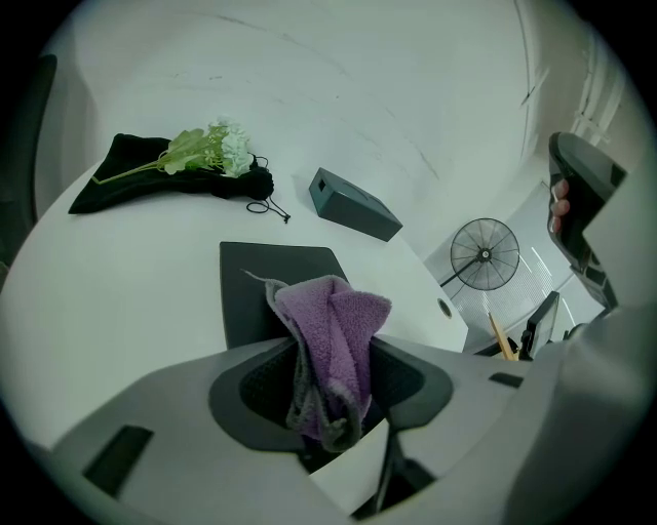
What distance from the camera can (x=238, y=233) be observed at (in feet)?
0.60

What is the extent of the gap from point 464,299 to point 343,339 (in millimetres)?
2567

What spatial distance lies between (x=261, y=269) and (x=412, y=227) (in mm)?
1055

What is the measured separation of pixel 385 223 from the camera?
1.275ft

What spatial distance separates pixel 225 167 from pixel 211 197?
2.11 inches

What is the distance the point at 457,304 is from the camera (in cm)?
182.9

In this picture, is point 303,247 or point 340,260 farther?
point 340,260

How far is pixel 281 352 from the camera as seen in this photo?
83 mm

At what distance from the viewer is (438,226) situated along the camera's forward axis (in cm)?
113.5

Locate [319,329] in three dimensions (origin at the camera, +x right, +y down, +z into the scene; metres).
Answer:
(-0.006, 0.045, 0.098)

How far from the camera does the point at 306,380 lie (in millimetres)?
89

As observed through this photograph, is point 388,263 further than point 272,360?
Yes

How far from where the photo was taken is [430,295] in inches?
14.57

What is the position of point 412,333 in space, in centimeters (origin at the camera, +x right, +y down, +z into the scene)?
(13.8, 11.9, 22.7)

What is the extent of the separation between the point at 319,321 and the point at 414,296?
11.44 inches

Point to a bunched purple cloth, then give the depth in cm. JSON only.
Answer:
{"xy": [337, 326], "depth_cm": 10.0}

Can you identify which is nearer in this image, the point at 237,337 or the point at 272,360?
the point at 272,360

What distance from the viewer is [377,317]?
0.10m
